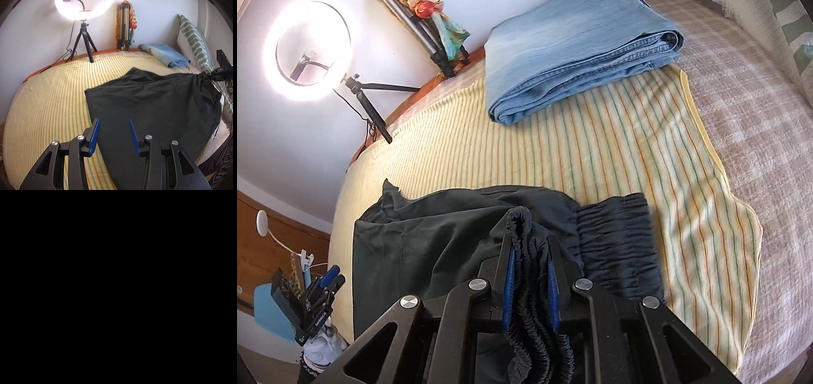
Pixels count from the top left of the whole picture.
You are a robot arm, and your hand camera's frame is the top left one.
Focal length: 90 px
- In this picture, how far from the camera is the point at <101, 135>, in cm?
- I'd estimate 14.8 centimetres.
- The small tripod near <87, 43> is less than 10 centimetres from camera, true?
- No.
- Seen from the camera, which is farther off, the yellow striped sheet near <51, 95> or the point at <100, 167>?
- My answer is the yellow striped sheet near <51, 95>.
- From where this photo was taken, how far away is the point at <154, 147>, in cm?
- I'd estimate 6.0 centimetres.
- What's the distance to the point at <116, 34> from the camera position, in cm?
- It's about 42.4 centimetres away.
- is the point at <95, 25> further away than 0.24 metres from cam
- Yes.
